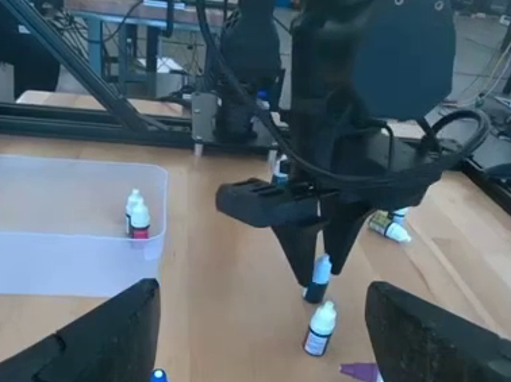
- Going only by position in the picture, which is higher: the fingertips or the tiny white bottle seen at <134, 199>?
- The tiny white bottle seen at <134, 199>.
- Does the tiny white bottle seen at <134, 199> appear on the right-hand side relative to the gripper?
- No.
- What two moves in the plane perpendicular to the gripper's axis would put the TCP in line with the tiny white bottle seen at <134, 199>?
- Left by 9.8 centimetres, down by 6.3 centimetres.
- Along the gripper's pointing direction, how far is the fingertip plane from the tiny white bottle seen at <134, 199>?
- 30.7 centimetres.
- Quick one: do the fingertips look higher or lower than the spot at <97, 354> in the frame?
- Higher.
